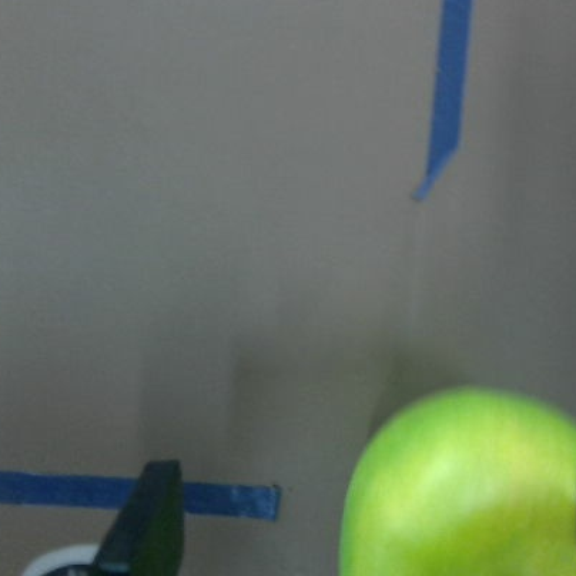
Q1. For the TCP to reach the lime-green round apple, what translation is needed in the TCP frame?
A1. 3.0 cm right, 2.2 cm down and 3.8 cm forward to get there.

